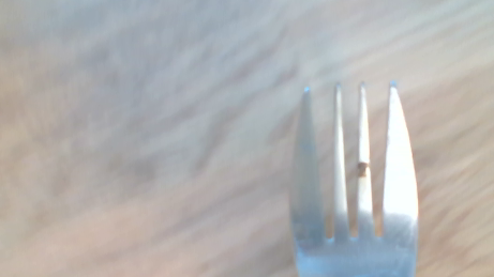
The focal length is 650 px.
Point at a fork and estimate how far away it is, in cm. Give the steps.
Position in the image: (353, 244)
Edges: (294, 241), (417, 241)
Span in pixels = 417 − 294 = 123 px
Real span ≈ 2.7 cm
Distance from the camera = focal length × real span ÷ span in pixels = 650 × 2.7 ÷ 123 = 14.3 cm
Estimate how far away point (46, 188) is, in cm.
14.9
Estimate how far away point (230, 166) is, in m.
0.149
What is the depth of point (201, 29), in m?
0.149
